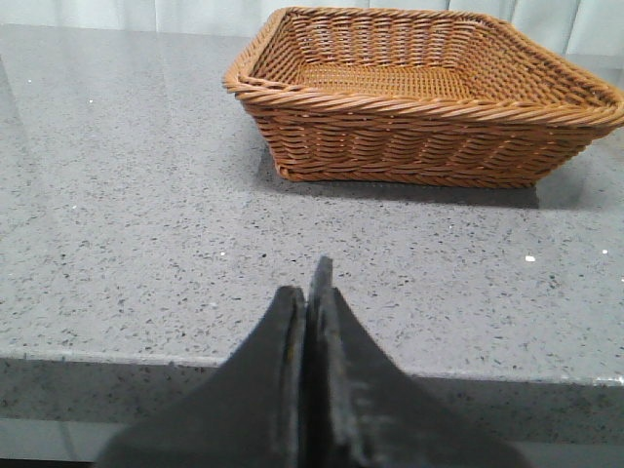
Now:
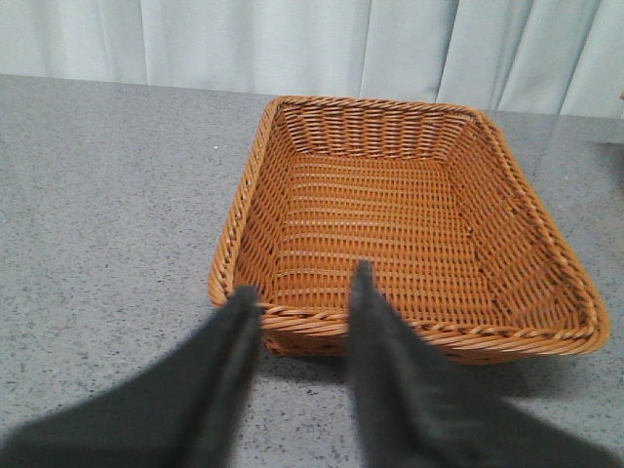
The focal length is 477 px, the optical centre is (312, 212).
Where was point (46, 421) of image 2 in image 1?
on the gripper
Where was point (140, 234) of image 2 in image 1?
[150, 112]
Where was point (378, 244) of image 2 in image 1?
hidden
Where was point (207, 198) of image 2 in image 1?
[216, 93]
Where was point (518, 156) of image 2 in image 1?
hidden
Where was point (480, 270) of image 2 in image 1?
hidden
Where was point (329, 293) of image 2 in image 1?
hidden
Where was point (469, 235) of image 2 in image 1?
hidden
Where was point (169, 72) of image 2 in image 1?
[178, 17]
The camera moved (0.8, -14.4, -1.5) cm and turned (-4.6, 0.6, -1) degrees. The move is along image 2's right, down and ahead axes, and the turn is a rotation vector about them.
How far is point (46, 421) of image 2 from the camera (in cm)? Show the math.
In image 1: it moves with the camera, so can't triangulate
Estimated depth ≈ 6.3 cm
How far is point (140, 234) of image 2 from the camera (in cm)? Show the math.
In image 1: (150, 112)
Lens distortion: small
Without the rotation = (150, 112) rotated by (4.6, -0.6, 1) degrees = (143, 68)
Parallax in y = 68 - 234 = -166 px
Pixels from centre = 68 - 212 = -144 px
Depth = (focal length * move down - pixels from centre * move ahead) / parallax = (477 * (-14.4) - (-144) * (-1.5)) / (-166) = (-6868.8 - 216) / (-166) = -7084.8 / (-166) = 42.7 cm
